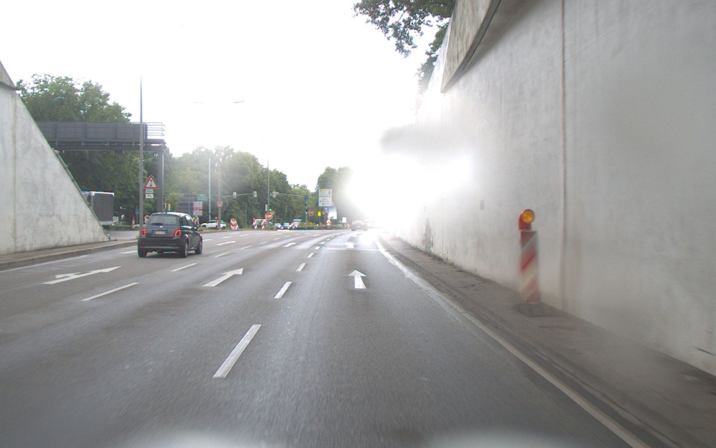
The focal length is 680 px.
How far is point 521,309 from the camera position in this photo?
33.0 feet

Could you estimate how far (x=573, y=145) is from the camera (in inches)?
386

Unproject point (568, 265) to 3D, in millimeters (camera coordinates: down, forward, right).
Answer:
(575, 9968, 3091)

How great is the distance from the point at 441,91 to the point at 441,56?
110cm

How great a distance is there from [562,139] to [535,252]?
5.66ft

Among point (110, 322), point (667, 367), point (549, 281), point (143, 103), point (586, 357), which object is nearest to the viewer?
point (667, 367)

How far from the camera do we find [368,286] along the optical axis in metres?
14.3

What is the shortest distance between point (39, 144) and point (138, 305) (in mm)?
14397

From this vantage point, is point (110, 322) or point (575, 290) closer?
point (110, 322)

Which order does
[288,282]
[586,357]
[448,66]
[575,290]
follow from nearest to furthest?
[586,357], [575,290], [288,282], [448,66]

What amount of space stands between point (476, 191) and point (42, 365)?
1190 cm

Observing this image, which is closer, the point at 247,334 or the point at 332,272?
the point at 247,334

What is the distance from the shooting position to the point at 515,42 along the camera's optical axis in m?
13.1

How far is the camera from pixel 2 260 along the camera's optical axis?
16.3 m

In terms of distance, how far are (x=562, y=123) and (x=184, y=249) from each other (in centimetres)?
1537

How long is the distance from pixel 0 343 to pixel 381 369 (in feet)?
13.9

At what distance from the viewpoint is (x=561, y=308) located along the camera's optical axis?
33.4 ft

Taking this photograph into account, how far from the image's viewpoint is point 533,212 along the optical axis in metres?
11.8

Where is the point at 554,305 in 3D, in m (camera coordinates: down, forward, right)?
(1.19, 10.43, 3.02)

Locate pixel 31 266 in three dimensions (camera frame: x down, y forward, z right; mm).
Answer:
(994, 16725, -8108)

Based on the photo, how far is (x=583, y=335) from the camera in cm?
805

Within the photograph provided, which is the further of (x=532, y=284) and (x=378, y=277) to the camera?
(x=378, y=277)

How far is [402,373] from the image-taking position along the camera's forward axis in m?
6.63
